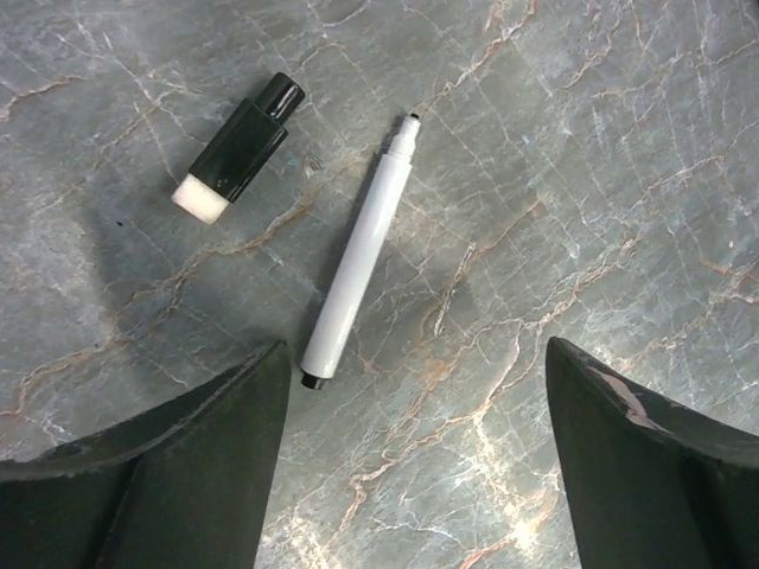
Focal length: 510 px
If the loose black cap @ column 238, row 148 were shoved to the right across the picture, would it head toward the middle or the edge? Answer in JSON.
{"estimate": "the middle"}
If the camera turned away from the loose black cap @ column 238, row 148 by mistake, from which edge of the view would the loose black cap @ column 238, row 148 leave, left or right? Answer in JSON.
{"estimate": "left"}
